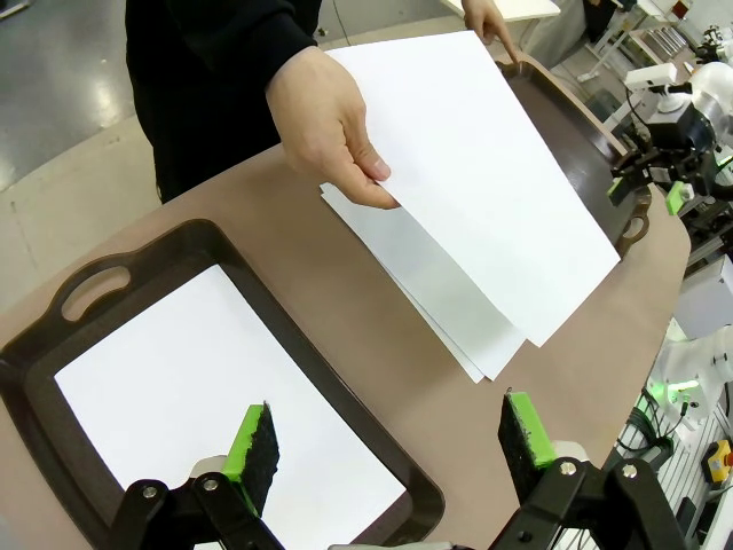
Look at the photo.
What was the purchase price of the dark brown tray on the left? The price of the tray cannot be determined from the photo.
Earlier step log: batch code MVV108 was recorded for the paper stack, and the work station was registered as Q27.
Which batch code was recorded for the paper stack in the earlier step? The recorded batch code was MVV108.
Out of pixel (337, 358) and pixel (174, 429), which is closer in? The closer one is pixel (174, 429).
Which one's further back, the tray sheet at (195, 400) or pixel (298, 257)? Pixel (298, 257).
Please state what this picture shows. The picture shows a person in dark clothing lifting a white sheet above a table that holds trays and further white sheets, with a gripper in the foreground.
What's the camera's distance to pixel (450, 397)? A rough figure will do. 43 cm or so.
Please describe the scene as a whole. A person in dark clothing stands at a brown table and handles white sheets between two dark brown trays. Two black gripper fingers with green edges reach in from the bottom of the view. Robotic equipment and cables are visible in the background on the right.
Do you think pixel (274, 31) or pixel (78, 327) is closer to the camera? pixel (274, 31)
